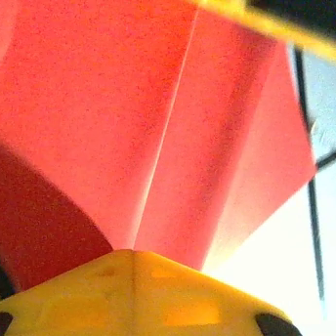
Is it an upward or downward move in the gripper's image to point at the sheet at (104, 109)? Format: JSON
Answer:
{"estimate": "up"}
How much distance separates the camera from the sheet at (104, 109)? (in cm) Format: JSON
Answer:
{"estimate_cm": 8.7}
